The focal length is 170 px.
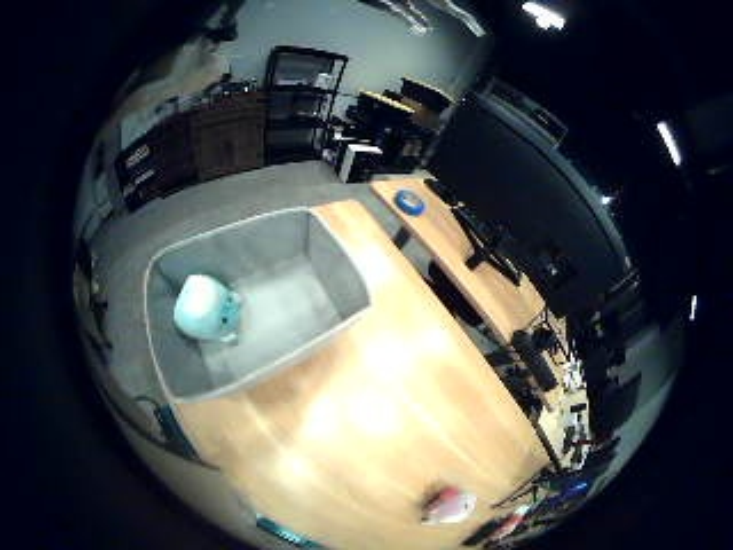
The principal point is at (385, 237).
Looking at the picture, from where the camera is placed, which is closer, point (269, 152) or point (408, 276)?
point (408, 276)

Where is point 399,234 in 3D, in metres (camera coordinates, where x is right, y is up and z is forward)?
(0.113, 0.130, 1.115)

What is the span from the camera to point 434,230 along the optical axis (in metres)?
0.619

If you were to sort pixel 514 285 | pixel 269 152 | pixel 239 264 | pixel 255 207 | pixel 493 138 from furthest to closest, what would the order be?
pixel 269 152
pixel 255 207
pixel 514 285
pixel 493 138
pixel 239 264

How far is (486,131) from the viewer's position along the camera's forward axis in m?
0.447

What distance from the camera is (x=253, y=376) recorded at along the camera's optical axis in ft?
0.454

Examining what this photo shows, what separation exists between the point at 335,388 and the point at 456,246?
583 millimetres

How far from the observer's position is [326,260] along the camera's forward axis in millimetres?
350

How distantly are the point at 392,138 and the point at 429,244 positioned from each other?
2487 mm

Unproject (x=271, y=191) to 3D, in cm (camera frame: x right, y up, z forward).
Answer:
(-117.3, 67.6, 156.4)

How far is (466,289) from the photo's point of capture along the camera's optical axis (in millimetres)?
505

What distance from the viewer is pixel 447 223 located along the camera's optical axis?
2.278 feet

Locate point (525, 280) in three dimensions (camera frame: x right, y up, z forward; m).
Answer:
(0.731, -0.130, 0.713)

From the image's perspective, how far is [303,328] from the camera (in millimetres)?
326

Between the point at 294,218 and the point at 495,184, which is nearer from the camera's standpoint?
the point at 294,218

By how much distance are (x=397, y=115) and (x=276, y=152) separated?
175.1 cm

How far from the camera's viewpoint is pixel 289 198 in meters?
1.604

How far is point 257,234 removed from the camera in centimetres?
28.6

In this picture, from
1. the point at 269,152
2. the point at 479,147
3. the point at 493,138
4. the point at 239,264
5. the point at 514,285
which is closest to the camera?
the point at 239,264

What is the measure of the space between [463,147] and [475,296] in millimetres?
526

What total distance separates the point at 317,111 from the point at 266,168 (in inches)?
41.60

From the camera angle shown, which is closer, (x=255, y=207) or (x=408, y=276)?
(x=408, y=276)

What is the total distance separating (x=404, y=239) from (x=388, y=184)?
18.92 inches
